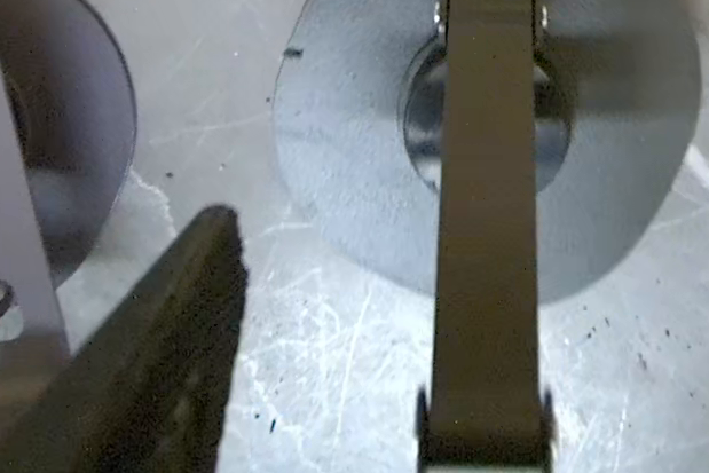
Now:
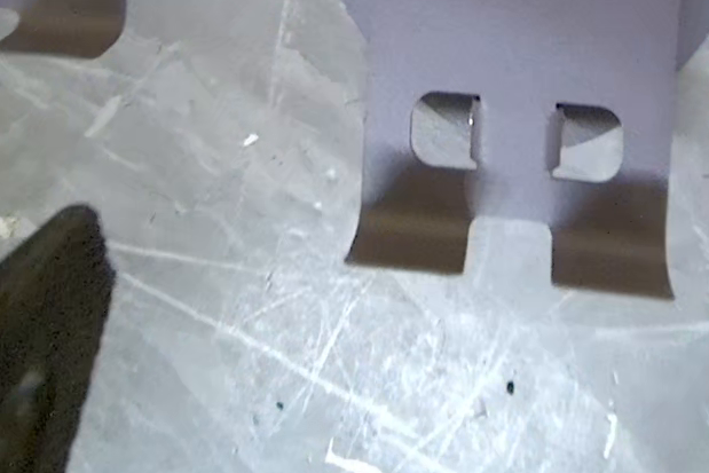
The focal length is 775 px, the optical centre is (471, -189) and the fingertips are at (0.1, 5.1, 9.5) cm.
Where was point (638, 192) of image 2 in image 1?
[38, 341]
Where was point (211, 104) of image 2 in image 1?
out of view
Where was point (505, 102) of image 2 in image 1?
out of view
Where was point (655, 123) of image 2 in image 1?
[39, 280]
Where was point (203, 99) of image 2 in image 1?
out of view
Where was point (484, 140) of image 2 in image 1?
out of view
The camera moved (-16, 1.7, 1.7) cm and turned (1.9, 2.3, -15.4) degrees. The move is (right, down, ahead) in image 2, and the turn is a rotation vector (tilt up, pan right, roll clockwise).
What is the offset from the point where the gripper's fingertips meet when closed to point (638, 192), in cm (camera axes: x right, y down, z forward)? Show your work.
Same point in image 1: (38, 341)
Lens distortion: small
Corrected for the turn = (38, 341) rotated by (-1.9, -2.3, 15.4) degrees = (-150, 248)
Parallax in x = -150 − 638 = -788 px
Pixels from centre = -150 − 471 = -621 px
Depth = (focal length × move right − pixels from centre × move ahead) ÷ parallax = (775 × (-16) − (-621) × 1.7) ÷ (-788) = (-12400 − (-1055.7)) ÷ (-788) = -11344.3 ÷ (-788) = 14.4 cm
Right of the camera ≈ 3.1 cm
Down from the camera ≈ 6.6 cm
Offset = (right, down, depth) − fingertips = (3.1, 6.6, 14.4) − (0.1, 5.1, 9.5) = (3.0, 1.5, 4.9) cm
Between the fingers? no
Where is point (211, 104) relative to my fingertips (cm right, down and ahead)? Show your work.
Same point in image 1: out of view, so can't triangulate
Depth by eye ≈ 17.0 cm
Right of the camera ≈ -5.7 cm
Down from the camera ≈ 6.0 cm
Offset = (right, down, depth) − fingertips = (-5.7, 6.0, 17.0) − (0.1, 5.1, 9.5) = (-5.8, 0.9, 7.5) cm
Between the fingers? no
